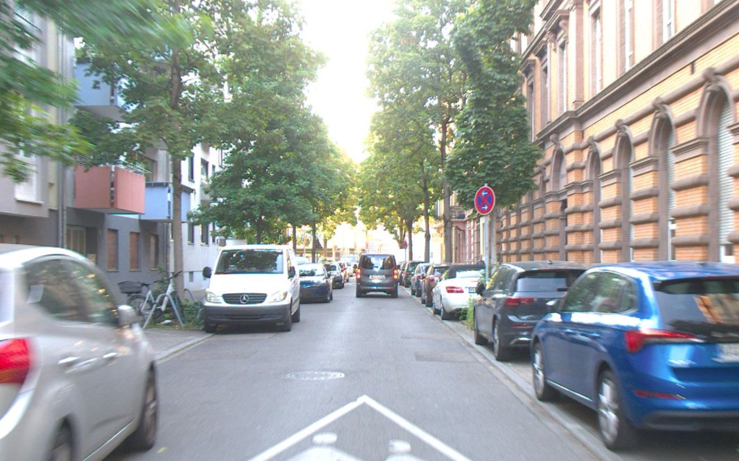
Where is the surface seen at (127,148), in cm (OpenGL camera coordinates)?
(-549, 177, -2069)

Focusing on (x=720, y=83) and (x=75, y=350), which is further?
(x=720, y=83)

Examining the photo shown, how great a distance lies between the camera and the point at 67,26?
7040mm

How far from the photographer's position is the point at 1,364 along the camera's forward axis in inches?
179

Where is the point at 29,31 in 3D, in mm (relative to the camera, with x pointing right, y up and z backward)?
(-2447, 1364, -6610)

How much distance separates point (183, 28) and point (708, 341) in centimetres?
434

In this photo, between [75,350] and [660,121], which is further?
[660,121]

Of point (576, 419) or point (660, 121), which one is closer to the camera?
point (576, 419)

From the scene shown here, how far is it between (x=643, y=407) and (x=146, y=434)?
151 inches

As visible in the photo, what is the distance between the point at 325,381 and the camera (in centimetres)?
1103

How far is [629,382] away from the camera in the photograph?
6.73 metres

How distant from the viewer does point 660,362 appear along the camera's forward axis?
6.56 meters

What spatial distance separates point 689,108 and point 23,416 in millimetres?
16940

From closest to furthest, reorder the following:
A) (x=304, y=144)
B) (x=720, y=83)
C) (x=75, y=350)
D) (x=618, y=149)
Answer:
(x=75, y=350) < (x=720, y=83) < (x=618, y=149) < (x=304, y=144)

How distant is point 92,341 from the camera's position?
5.66m

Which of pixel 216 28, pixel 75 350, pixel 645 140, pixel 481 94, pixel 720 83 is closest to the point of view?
pixel 75 350

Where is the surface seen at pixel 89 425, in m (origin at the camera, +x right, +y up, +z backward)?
(-1.66, -1.10, -5.34)

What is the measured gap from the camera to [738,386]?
639cm

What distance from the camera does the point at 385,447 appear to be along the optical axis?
23.6 ft

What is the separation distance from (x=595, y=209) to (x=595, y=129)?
2408 mm

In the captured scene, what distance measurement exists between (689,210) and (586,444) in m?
12.2

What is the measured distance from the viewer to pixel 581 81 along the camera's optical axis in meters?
28.5

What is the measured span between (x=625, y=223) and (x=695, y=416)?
18.4 meters
